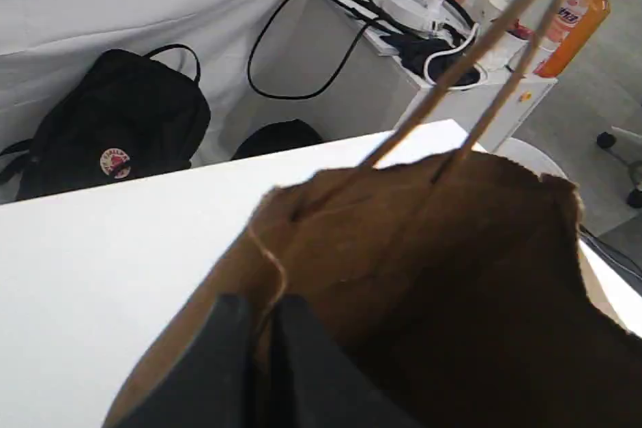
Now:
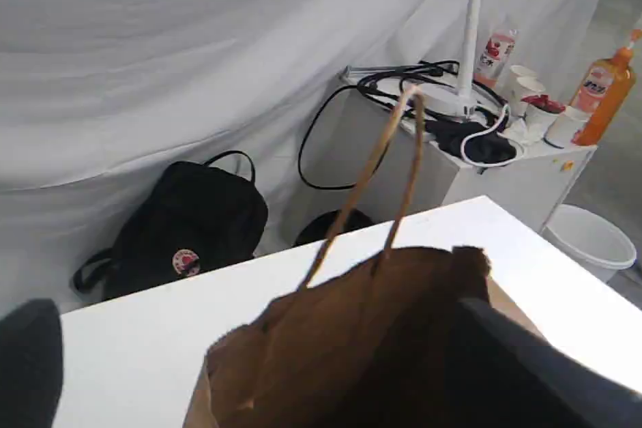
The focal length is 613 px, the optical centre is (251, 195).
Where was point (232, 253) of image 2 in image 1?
[168, 158]
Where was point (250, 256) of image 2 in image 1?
[187, 162]
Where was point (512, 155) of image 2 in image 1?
[475, 79]
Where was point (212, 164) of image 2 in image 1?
[153, 57]
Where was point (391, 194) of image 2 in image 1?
[344, 110]
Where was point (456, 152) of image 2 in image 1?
[419, 70]
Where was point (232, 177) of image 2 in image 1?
[174, 74]
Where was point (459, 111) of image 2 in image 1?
[426, 26]
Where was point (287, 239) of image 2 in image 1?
[228, 148]
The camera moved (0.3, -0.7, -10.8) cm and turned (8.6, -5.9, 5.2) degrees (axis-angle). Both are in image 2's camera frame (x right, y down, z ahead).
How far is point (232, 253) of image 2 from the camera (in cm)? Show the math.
In image 1: (168, 158)
Lens distortion: small
With the camera's turn undone = (168, 158) rotated by (-8.6, 5.9, -5.2) degrees = (233, 255)
Shift in y = 255 − 253 = 2 px, too small to triangulate
Depth by eye ≈ 139.6 cm
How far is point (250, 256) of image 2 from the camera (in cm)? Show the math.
In image 1: (187, 162)
Lens distortion: small
With the camera's turn undone = (187, 162) rotated by (-8.6, 5.9, -5.2) degrees = (252, 257)
Shift in x = 252 − 250 = 2 px, too small to triangulate
Depth by eye ≈ 144.6 cm
